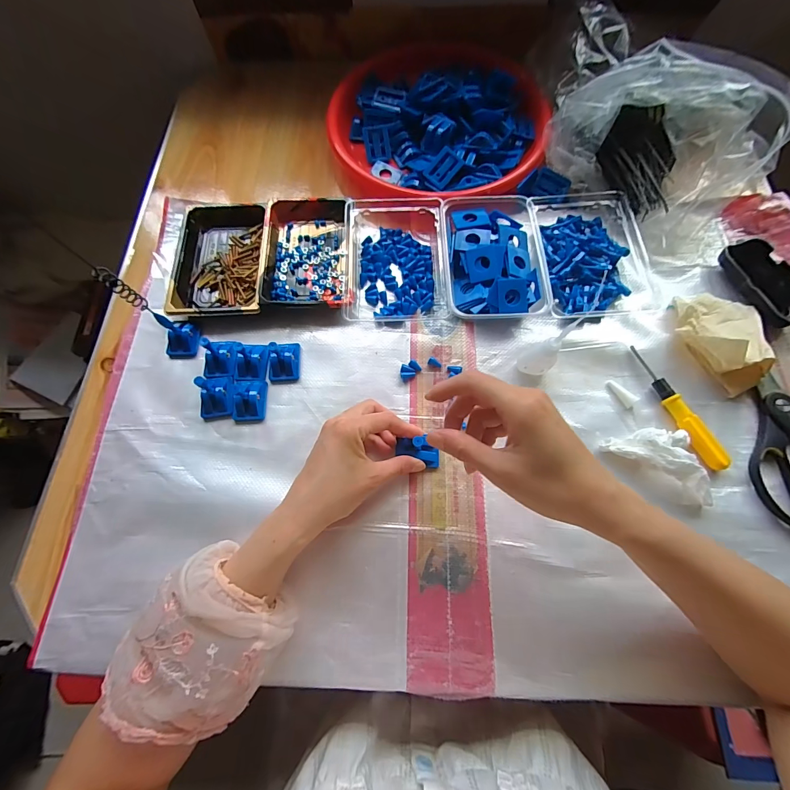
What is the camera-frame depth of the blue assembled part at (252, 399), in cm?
39.1
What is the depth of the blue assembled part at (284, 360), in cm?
39.5
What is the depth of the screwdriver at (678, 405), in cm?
37.9
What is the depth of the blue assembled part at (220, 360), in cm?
40.2
